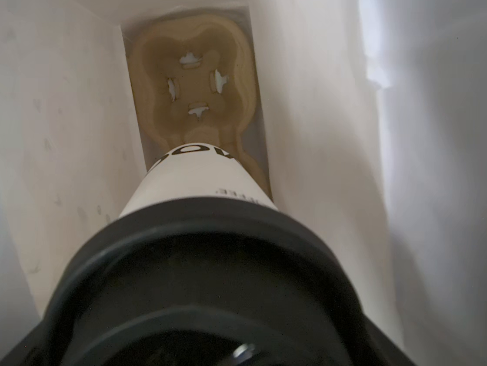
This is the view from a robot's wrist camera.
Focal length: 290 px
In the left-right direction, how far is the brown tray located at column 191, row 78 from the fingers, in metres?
Left by 0.015 metres
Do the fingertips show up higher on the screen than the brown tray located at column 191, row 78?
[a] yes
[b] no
b
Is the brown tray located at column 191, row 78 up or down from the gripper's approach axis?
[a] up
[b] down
a
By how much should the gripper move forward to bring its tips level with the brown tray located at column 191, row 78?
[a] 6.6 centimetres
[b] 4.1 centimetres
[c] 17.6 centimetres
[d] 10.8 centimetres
c
